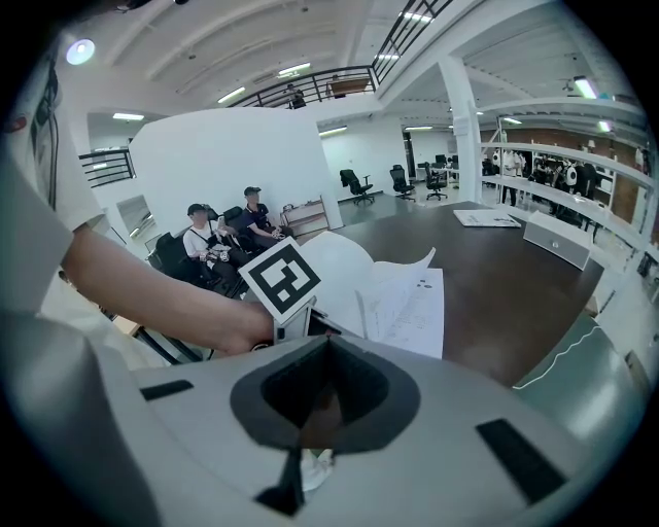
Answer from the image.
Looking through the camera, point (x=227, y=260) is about 5.4 ft away.
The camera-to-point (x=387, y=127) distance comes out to 12.9 ft.
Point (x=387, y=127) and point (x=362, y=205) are 9.5 ft apart.
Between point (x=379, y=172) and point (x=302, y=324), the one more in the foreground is point (x=302, y=324).
